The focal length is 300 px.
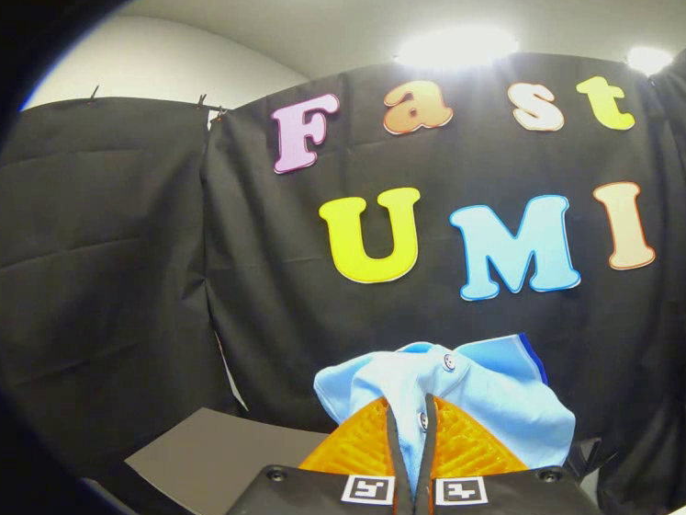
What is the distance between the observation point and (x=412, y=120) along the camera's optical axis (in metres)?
0.852

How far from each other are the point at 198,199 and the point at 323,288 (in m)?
0.630

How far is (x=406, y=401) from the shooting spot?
11.7 centimetres

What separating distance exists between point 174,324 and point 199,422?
0.454 meters

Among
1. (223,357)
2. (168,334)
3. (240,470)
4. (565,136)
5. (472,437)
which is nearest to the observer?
(472,437)

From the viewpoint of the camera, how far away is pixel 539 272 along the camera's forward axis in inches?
26.84

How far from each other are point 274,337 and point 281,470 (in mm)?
970

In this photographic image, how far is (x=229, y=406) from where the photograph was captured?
3.077 feet

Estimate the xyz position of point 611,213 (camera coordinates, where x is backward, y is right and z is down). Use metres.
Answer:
(-0.584, 0.729, -0.162)

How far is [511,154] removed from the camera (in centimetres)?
72.1

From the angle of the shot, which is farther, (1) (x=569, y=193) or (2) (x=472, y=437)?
(1) (x=569, y=193)

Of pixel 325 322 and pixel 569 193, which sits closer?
pixel 569 193

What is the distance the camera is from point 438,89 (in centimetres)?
81.5

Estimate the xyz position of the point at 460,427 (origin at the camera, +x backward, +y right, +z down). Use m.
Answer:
(-0.092, 0.041, 0.075)

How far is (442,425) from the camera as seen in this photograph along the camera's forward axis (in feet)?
0.311

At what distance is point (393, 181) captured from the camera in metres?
0.886

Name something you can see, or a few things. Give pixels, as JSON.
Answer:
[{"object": "grey flat panel", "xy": [211, 470]}]

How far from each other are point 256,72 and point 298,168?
1626 mm
